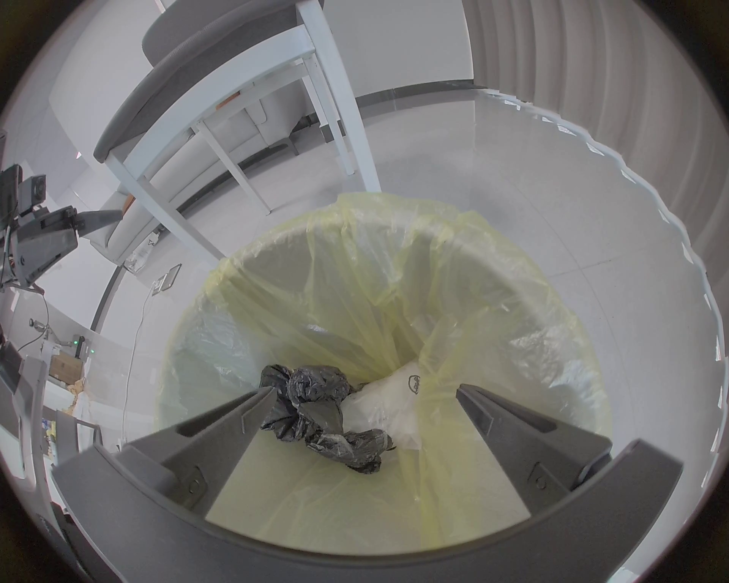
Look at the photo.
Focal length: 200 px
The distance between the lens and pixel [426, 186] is 59.2 cm.
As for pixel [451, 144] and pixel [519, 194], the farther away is pixel [451, 144].
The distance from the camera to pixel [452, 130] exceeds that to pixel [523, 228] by 44.9 cm.
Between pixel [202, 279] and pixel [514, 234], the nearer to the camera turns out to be pixel [514, 234].
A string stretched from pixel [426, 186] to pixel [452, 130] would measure 68.4 cm.
